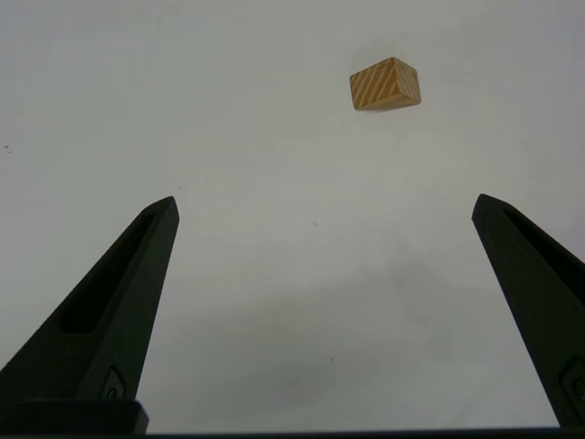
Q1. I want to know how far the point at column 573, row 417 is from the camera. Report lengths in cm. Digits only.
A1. 7.8

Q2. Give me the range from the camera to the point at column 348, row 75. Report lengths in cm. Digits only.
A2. 27.5

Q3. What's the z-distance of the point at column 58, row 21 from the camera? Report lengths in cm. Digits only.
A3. 27.3

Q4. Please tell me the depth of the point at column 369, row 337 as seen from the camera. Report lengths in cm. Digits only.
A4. 25.8

